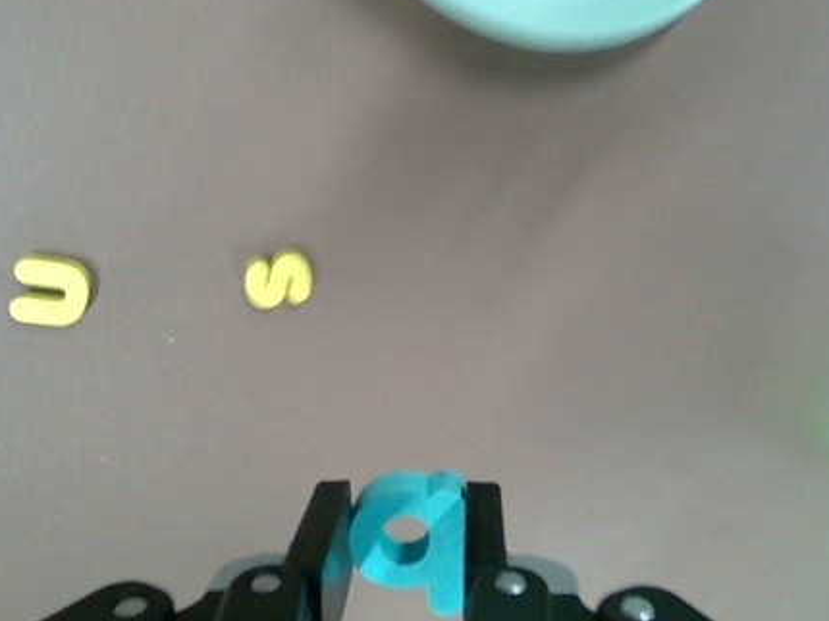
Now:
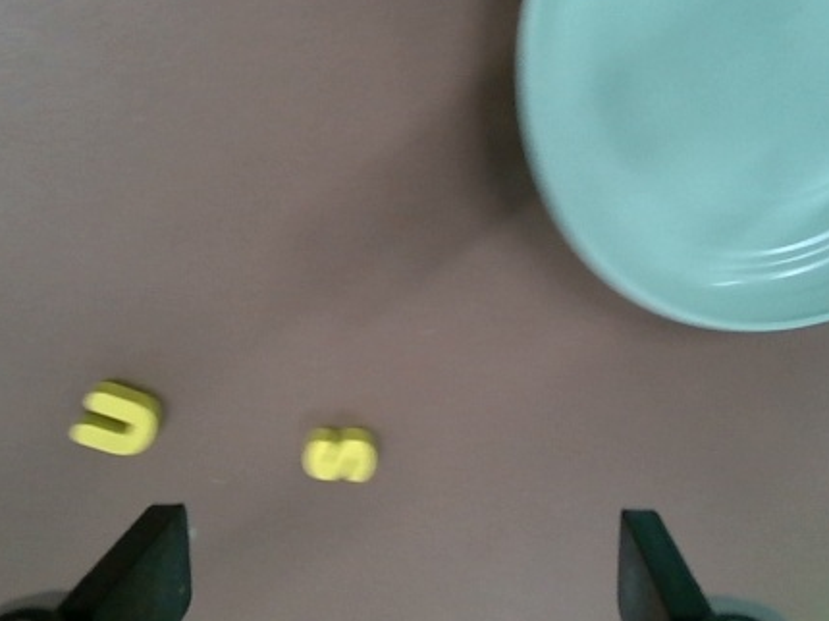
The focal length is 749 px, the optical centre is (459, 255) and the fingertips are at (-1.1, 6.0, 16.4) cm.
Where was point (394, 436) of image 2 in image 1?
[326, 251]
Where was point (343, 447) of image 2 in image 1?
[278, 272]
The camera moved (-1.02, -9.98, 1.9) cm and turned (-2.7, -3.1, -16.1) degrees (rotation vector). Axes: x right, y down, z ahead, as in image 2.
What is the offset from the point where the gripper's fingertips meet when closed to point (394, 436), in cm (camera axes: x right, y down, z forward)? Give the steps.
Same point in image 1: (326, 251)
Lens distortion: small
Without the rotation = (326, 251) rotated by (2.7, 3.1, 16.1) degrees = (378, 185)
Parallax in y = 185 - 436 = -251 px
Pixels from centre = 185 - 255 = -70 px
Depth = (focal length * move down - pixels from centre * move ahead) / parallax = (749 * (-9.98) - (-70) * 1.9) / (-251) = (-7475.02 - (-133)) / (-251) = -7342.02 / (-251) = 29.3 cm
Right of the camera = (x - centre x) * depth / focal length = (394 - 459) * 29.3 / 749 = -2.5 cm
Down from the camera = (y - centre y) * depth / focal length = (436 - 255) * 29.3 / 749 = 7.1 cm
From the fingertips = (right, down, depth) - fingertips = (-2.5, 7.1, 29.3) - (-1.1, 6.0, 16.4) = (-1.4, 1.1, 12.9) cm
Between the fingers? no
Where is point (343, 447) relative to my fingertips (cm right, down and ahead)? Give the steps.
Same point in image 1: (278, 272)
Lens distortion: small
Without the rotation = (278, 272) rotated by (2.7, 3.1, 16.1) degrees = (327, 192)
Parallax in y = 192 - 447 = -255 px
Pixels from centre = 192 - 255 = -63 px
Depth = (focal length * move down - pixels from centre * move ahead) / parallax = (749 * (-9.98) - (-63) * 1.9) / (-255) = (-7475.02 - (-119.7)) / (-255) = -7355.32 / (-255) = 28.8 cm
Right of the camera = (x - centre x) * depth / focal length = (343 - 459) * 28.8 / 749 = -4.5 cm
Down from the camera = (y - centre y) * depth / focal length = (447 - 255) * 28.8 / 749 = 7.4 cm
From the fingertips = (right, down, depth) - fingertips = (-4.5, 7.4, 28.8) - (-1.1, 6.0, 16.4) = (-3.4, 1.4, 12.4) cm
Between the fingers? no
